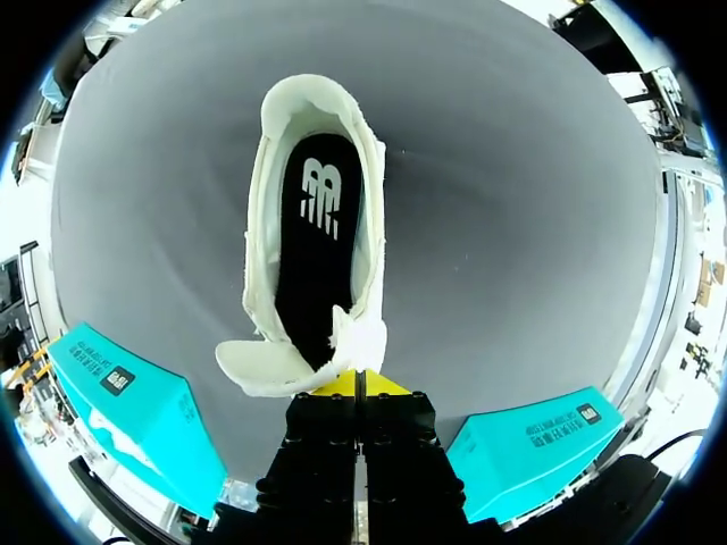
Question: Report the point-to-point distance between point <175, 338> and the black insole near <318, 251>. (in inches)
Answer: 9.5 inches.

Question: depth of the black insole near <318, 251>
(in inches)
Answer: 7.0 inches.

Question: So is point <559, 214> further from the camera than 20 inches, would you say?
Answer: No.

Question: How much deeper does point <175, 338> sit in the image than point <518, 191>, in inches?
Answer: 1.4 inches.

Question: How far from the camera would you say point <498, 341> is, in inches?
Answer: 9.7 inches.

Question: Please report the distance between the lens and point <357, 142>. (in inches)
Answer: 4.5 inches.

